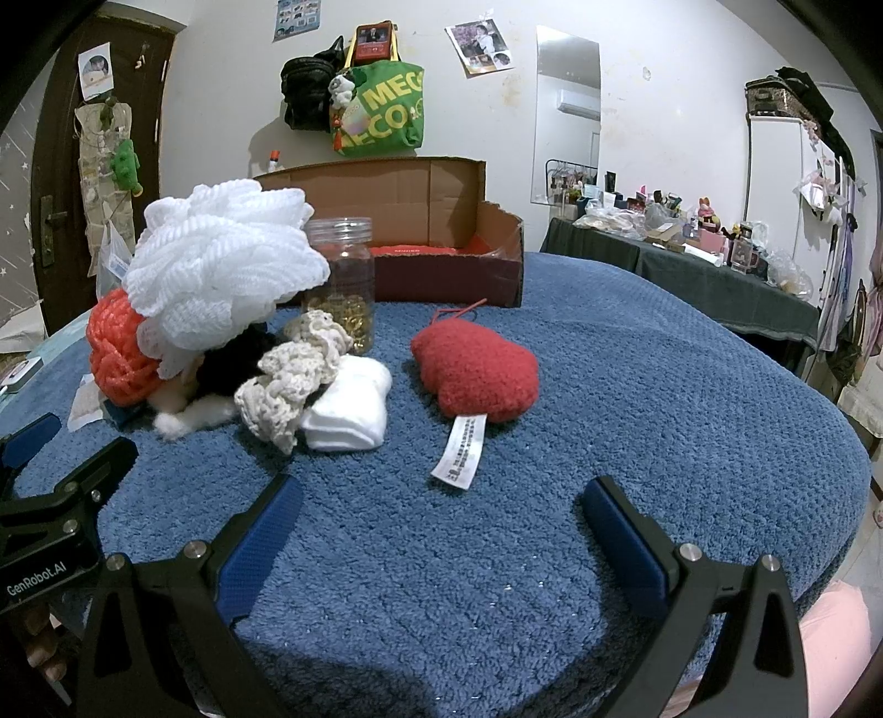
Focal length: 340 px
If the open cardboard box at (441, 259) were slid to the red plush heart, which way would it move in the image, down or up? down
Considering only width, is the white tag narrow enough to pass between fingers opened to 0.03m? Yes or no? Yes
Does the white tag need to move down or up in the image so that it reaches the open cardboard box at (441, 259)? up
would the open cardboard box at (441, 259) travel farther from the camera or closer to it on its way to the white tag? closer
Is the red plush heart supposed to come closer to the camera or go farther from the camera to get to the open cardboard box at (441, 259)? farther
